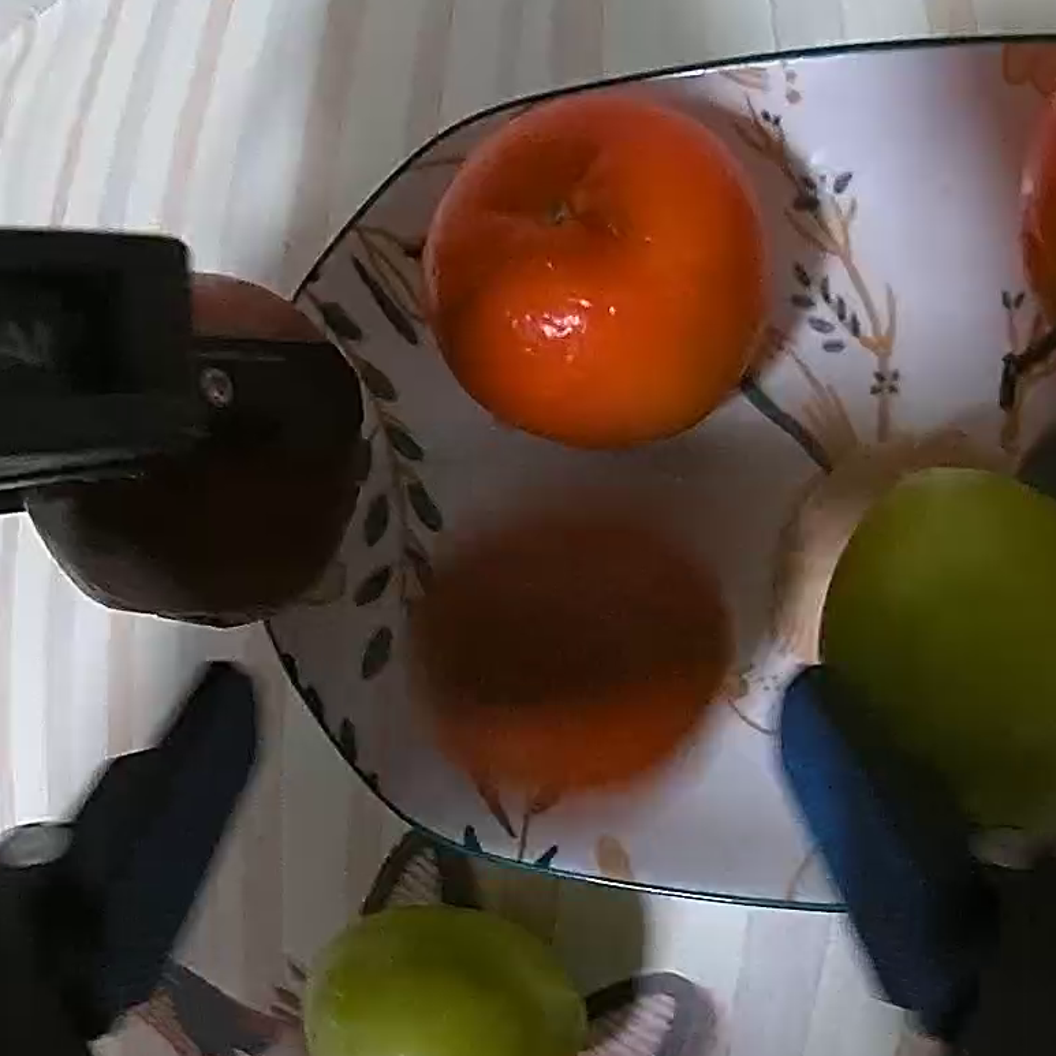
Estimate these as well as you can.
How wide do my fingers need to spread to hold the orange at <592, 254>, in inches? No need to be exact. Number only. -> 2
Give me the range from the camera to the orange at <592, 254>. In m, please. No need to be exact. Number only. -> 0.13
